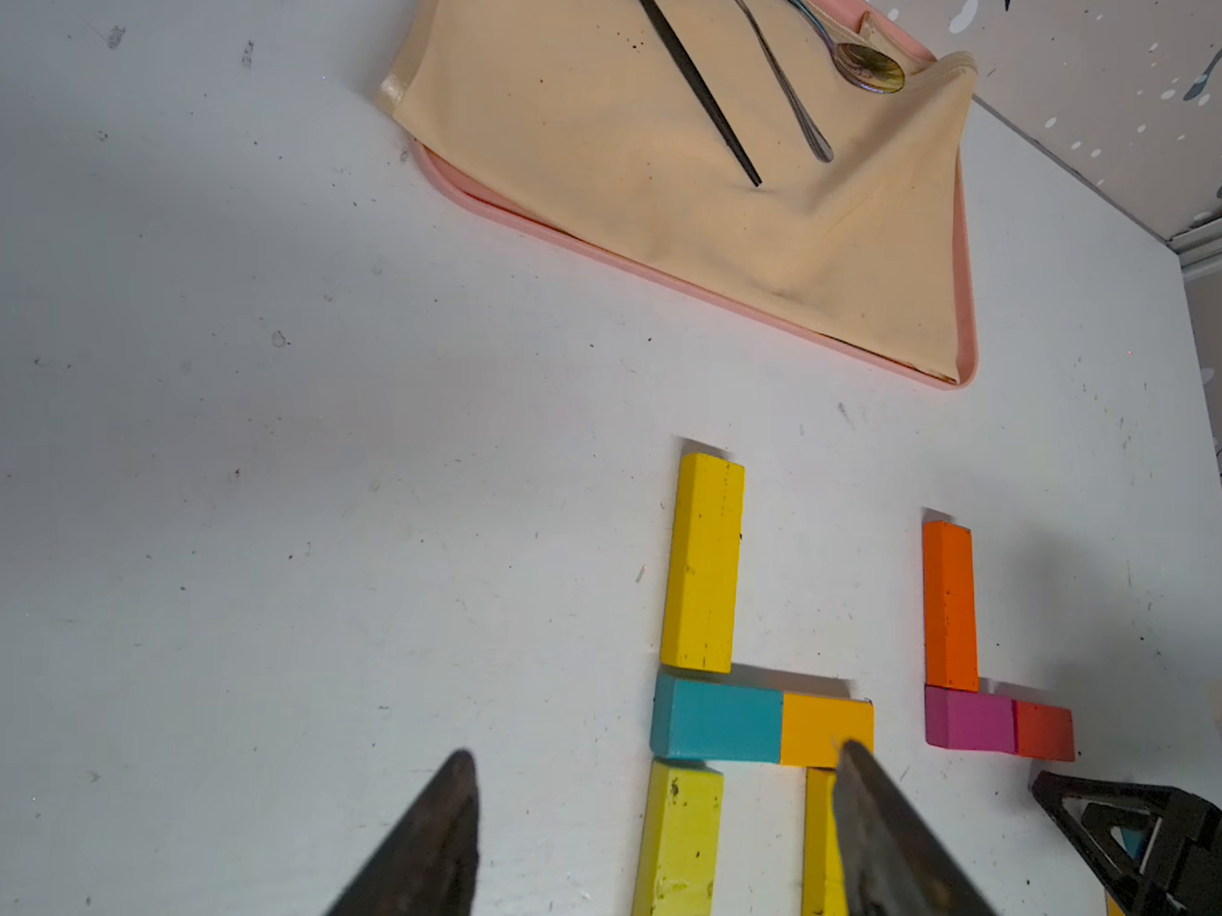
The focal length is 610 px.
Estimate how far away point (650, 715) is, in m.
0.262
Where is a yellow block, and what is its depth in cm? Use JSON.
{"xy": [682, 815], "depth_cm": 24.5}
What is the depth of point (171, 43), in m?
0.224
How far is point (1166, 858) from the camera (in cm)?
29.4
